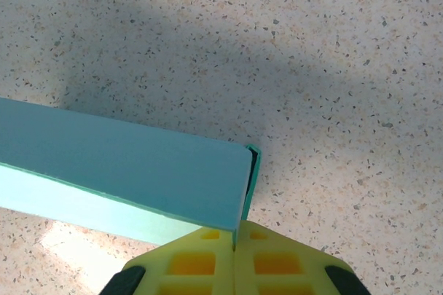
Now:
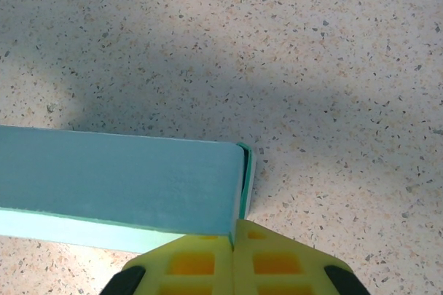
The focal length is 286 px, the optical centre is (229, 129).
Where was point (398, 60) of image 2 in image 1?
[347, 55]
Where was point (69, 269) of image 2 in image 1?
[37, 279]
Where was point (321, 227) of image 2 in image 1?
[278, 223]
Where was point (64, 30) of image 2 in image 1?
[15, 40]
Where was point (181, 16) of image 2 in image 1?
[132, 21]
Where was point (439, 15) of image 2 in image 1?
[386, 9]
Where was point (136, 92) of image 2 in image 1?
[92, 101]
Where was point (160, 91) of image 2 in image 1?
[116, 98]
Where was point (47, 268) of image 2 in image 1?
[15, 280]
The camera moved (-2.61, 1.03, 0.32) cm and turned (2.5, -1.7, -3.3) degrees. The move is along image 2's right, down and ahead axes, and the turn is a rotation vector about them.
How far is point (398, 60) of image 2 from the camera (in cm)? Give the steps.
Same point in image 1: (347, 55)
Lens distortion: small
With the camera's turn undone = (347, 55) rotated by (-2.5, 1.7, 3.3) degrees = (360, 74)
Parallax in x = 360 − 398 = -38 px
Pixels from centre = 360 − 229 = 131 px
Depth = (focal length × move right − pixels from centre × move ahead) / parallax = (286 × (-2.61) − 131 × 0.32) / (-38) = (-746.46 − 41.92) / (-38) = -788.38 / (-38) = 20.7 cm
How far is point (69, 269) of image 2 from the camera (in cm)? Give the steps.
Same point in image 1: (37, 279)
Lens distortion: small
With the camera's turn undone = (37, 279) rotated by (-2.5, 1.7, 3.3) degrees = (36, 281)
Parallax in x = 36 − 69 = -33 px
Pixels from centre = 36 − 229 = -193 px
Depth = (focal length × move right − pixels from centre × move ahead) / parallax = (286 × (-2.61) − (-193) × 0.32) / (-33) = (-746.46 − (-61.76)) / (-33) = -684.7 / (-33) = 20.7 cm
